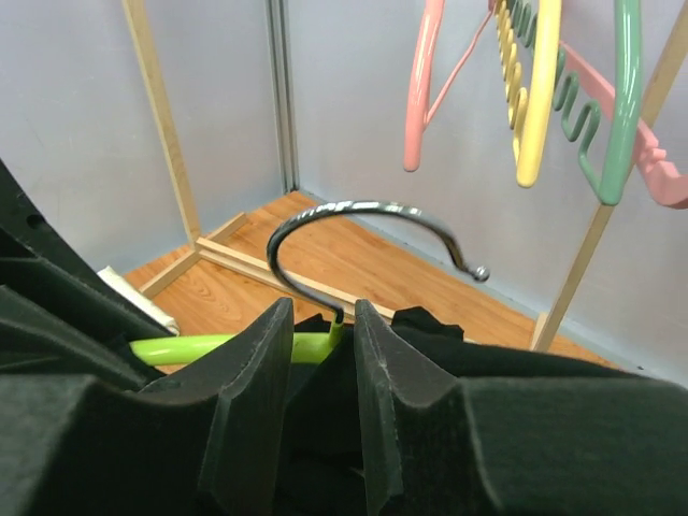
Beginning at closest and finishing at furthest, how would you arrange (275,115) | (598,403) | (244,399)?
(598,403) → (244,399) → (275,115)

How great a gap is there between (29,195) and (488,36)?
0.713 m

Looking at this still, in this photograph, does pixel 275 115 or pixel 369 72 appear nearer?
pixel 369 72

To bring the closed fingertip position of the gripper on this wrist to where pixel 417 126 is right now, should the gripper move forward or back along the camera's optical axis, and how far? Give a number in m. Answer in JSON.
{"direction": "forward", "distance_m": 0.094}

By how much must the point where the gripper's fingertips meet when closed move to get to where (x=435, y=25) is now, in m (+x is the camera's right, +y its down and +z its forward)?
(0.062, -0.154, 0.093)

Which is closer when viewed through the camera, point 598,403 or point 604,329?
point 598,403

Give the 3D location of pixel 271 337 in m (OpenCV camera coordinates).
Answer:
(-0.018, 0.021, 0.106)

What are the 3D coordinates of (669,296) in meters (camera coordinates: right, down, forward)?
(0.431, 0.054, 0.543)

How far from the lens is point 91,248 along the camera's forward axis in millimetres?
742

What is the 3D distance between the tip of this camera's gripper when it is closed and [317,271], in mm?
612

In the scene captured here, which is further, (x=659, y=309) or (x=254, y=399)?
(x=659, y=309)

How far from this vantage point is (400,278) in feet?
2.447

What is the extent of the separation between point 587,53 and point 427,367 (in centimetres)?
55.0

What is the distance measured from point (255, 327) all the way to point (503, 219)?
62.5 cm

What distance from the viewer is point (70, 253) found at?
173 millimetres

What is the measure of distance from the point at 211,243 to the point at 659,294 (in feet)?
2.301

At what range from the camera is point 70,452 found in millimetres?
33

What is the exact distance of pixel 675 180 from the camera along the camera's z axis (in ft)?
0.692

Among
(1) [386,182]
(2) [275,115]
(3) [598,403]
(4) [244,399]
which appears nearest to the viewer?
(3) [598,403]

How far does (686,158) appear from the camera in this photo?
0.468 meters

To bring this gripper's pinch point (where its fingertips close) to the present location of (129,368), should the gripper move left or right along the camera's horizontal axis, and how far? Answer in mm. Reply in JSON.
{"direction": "left", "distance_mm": 75}

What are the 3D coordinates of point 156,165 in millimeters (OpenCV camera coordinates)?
(-337, -165, 760)

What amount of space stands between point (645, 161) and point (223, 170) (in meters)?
0.768

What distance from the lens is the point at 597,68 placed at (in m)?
0.488

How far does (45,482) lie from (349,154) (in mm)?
845

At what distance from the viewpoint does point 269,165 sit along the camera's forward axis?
3.133ft

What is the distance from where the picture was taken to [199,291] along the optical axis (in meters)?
0.719
